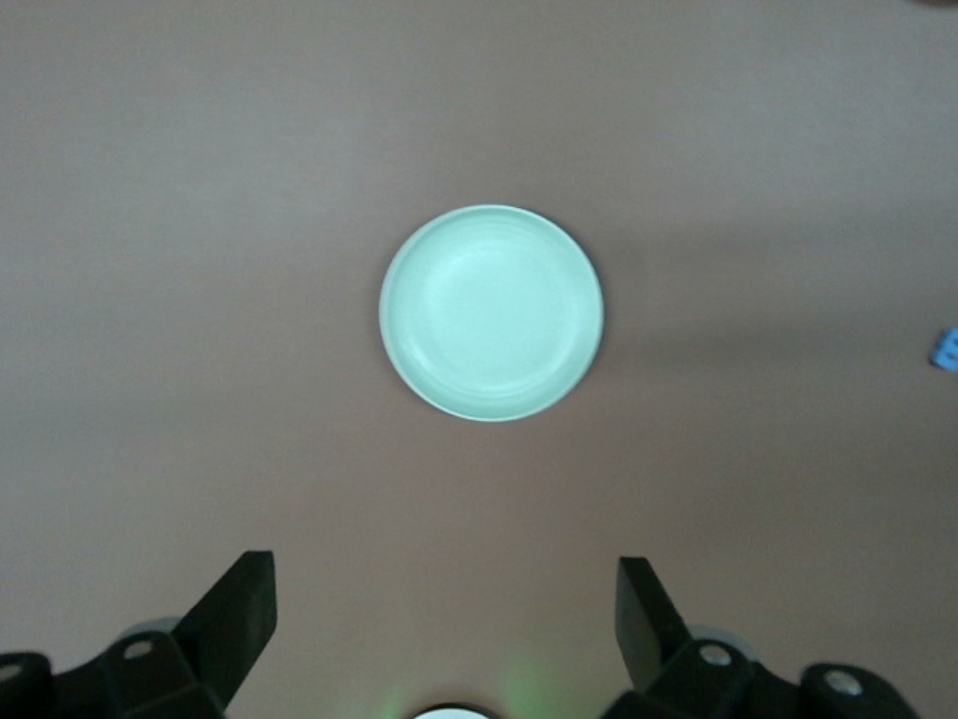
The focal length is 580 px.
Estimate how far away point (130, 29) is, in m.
0.491
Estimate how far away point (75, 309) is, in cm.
55.7
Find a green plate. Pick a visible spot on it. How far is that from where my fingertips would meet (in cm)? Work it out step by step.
Where the fingertips would meet: at (447, 585), depth ≈ 16.4 cm
Green plate: at (490, 300), depth ≈ 54.6 cm
Forward = object depth - fingertip depth = 54.6 - 16.4 = 38.2 cm
Right of the fingertips ≈ 1.6 cm
Down from the fingertips ≈ -12.4 cm
Straight-line distance = √(forward² + right² + down²) = √(38.2² + 1.6² + (-12.4)²) = 40.2 cm
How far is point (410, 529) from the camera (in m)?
0.618
